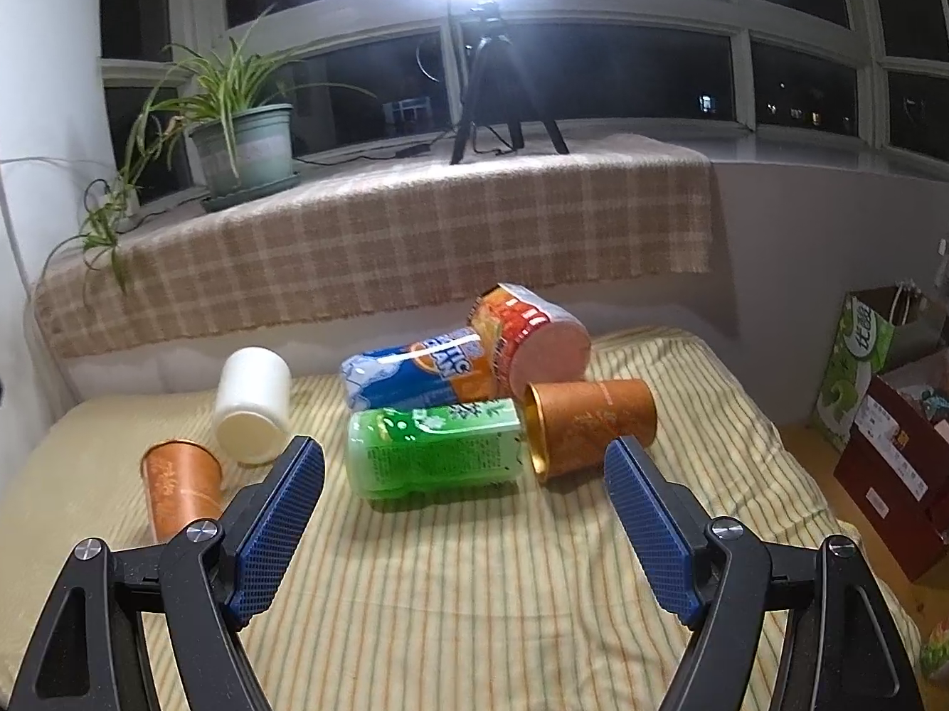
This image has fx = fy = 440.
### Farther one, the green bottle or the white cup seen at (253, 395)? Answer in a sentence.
The more distant is the white cup.

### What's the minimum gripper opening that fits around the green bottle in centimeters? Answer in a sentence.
I'd estimate 5.6 cm.

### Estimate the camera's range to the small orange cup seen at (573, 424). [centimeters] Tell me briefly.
Estimated at 26.6 cm.

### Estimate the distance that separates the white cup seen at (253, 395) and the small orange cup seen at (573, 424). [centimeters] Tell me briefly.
Roughly 25.2 cm.

